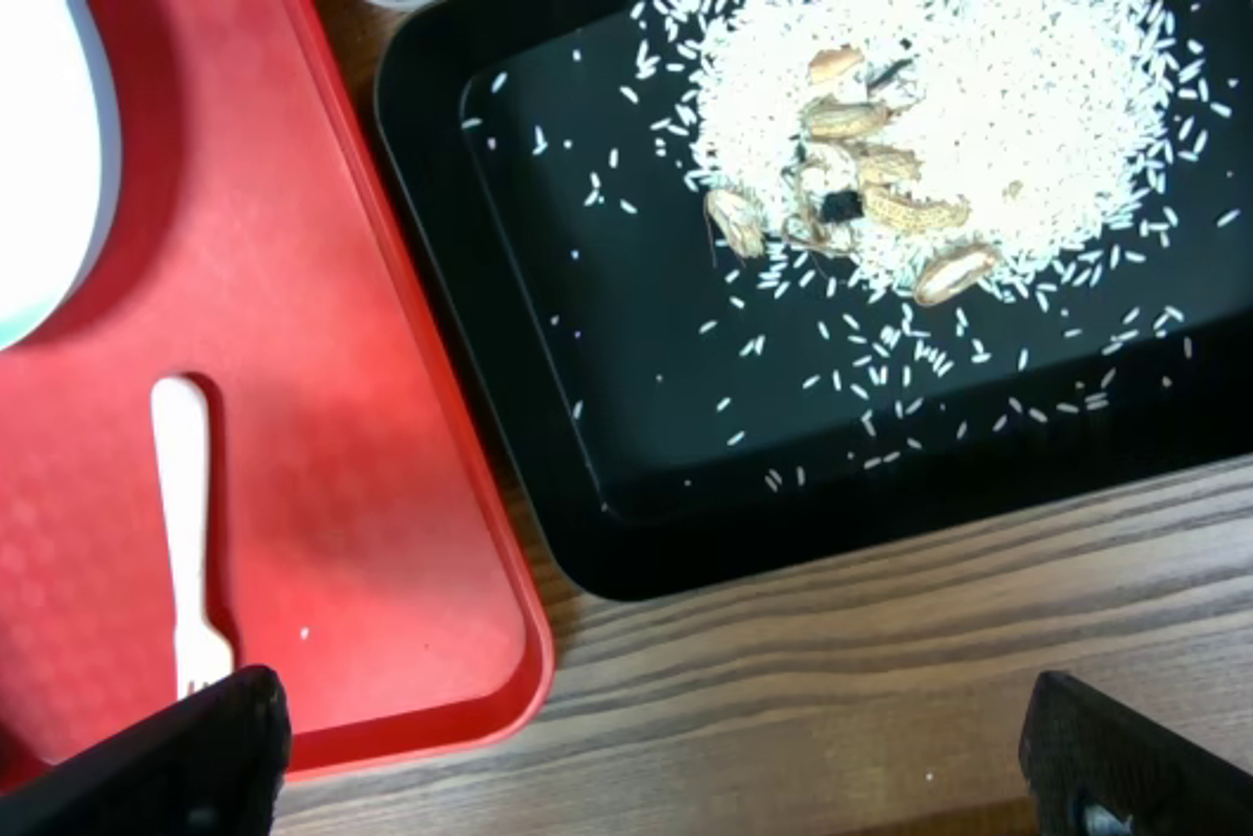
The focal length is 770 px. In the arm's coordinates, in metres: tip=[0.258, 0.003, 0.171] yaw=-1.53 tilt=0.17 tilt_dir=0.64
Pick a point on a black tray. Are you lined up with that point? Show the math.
Black tray: at (657, 507)
Going straight down, the gripper lands at: (707, 381)
Error right in the image ≈ -0.017 m
Error up in the image ≈ -0.048 m
Image right, in the arm's axes = (cos(yaw), sin(yaw)) = (cos(-1.53), sin(-1.53)) = (0.041, -0.999)
Image up, in the arm's axes = (-sin(yaw), cos(yaw)) = (0.999, 0.041)
Move = error right × image right + error up × image up = -0.017 × (0.041, -0.999) + (-0.048) × (0.999, 0.041) = (-0.049, 0.015) m
Goal = tip + move = (0.258, 0.003) + (-0.049, 0.015) = (0.209, 0.018) m
Length of the move = √((-0.049)² + 0.015²) = 0.051 m
Lined up (within 0.02 m)? 0.051 ≥ 0.02, so no
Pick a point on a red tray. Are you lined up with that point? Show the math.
Red tray: at (252, 294)
Going straight down, the gripper lands at: (707, 381)
Error right in the image ≈ -0.164 m
Error up in the image ≈ 0.027 m
Image right, in the arm's axes = (cos(yaw), sin(yaw)) = (cos(-1.53), sin(-1.53)) = (0.041, -0.999)
Image up, in the arm's axes = (-sin(yaw), cos(yaw)) = (0.999, 0.041)
Move = error right × image right + error up × image up = -0.164 × (0.041, -0.999) + 0.027 × (0.999, 0.041) = (0.020, 0.165) m
Goal = tip + move = (0.258, 0.003) + (0.020, 0.165) = (0.278, 0.168) m
Length of the move = √(0.020² + 0.165²) = 0.166 m
Lined up (within 0.02 m)? 0.166 ≥ 0.02, so no
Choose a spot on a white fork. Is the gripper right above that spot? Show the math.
White fork: at (178, 406)
Going straight down, the gripper lands at: (707, 381)
Error right in the image ≈ -0.197 m
Error up in the image ≈ -0.014 m
Image right, in the arm's axes = (cos(yaw), sin(yaw)) = (cos(-1.53), sin(-1.53)) = (0.041, -0.999)
Image up, in the arm's axes = (-sin(yaw), cos(yaw)) = (0.999, 0.041)
Move = error right × image right + error up × image up = -0.197 × (0.041, -0.999) + (-0.014) × (0.999, 0.041) = (-0.022, 0.196) m
Goal = tip + move = (0.258, 0.003) + (-0.022, 0.196) = (0.236, 0.199) m
Length of the move = √((-0.022)² + 0.196²) = 0.197 m
Lined up (within 0.02 m)? 0.197 ≥ 0.02, so no
